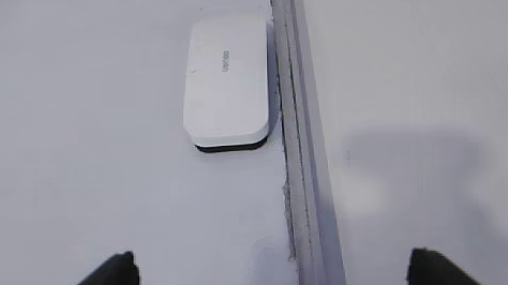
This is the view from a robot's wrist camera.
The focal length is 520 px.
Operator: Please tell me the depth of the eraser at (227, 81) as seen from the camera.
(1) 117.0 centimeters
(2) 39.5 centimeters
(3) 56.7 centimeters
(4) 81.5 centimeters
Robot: (2)
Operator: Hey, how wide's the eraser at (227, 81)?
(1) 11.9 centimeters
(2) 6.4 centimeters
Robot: (2)
